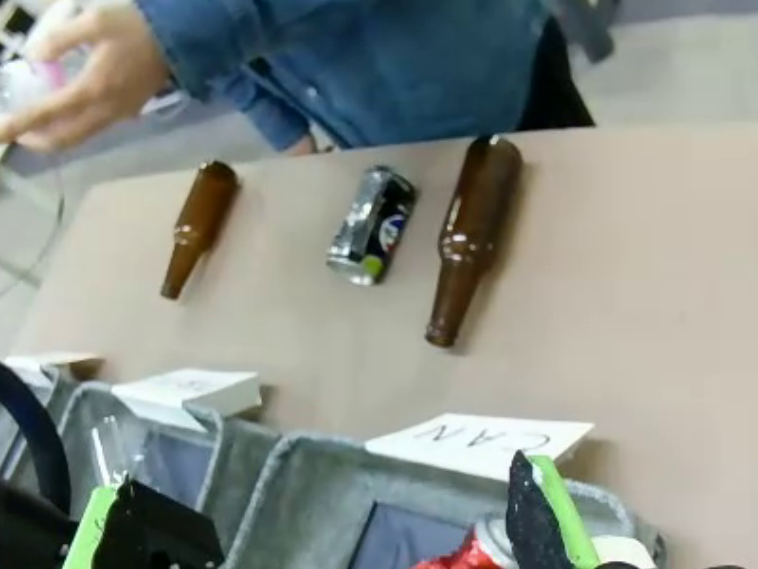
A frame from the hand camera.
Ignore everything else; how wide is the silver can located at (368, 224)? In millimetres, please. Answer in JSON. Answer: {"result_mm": 54}
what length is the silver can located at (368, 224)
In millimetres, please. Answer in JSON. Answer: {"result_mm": 113}
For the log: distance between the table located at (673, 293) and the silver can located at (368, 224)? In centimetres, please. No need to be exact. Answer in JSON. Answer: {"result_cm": 30}
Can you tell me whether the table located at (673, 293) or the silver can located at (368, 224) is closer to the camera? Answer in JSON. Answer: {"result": "table"}
